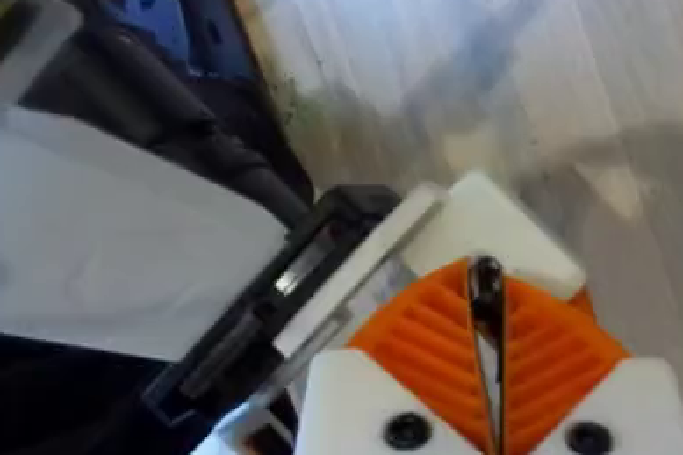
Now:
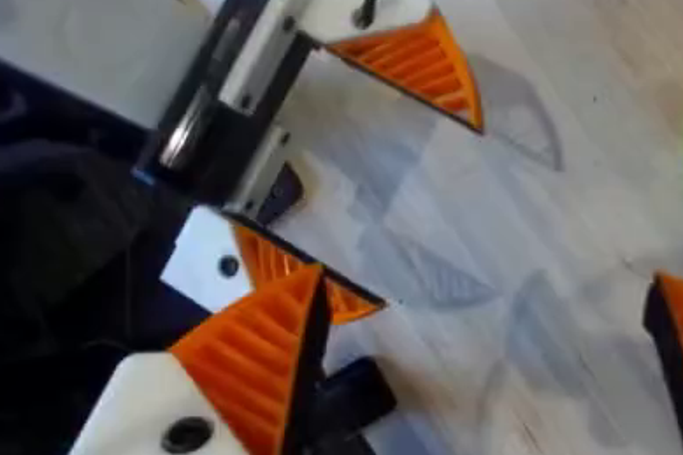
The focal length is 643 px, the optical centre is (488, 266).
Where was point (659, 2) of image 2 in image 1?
out of view
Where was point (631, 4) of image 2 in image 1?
out of view
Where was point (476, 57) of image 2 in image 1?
[573, 171]
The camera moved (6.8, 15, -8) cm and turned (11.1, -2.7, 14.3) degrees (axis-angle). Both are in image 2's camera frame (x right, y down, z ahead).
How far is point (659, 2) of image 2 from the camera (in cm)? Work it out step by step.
Match in image 1: out of view, so can't triangulate
Estimated depth ≈ 41.4 cm
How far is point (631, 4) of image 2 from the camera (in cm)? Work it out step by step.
Match in image 1: out of view, so can't triangulate
Estimated depth ≈ 41.8 cm
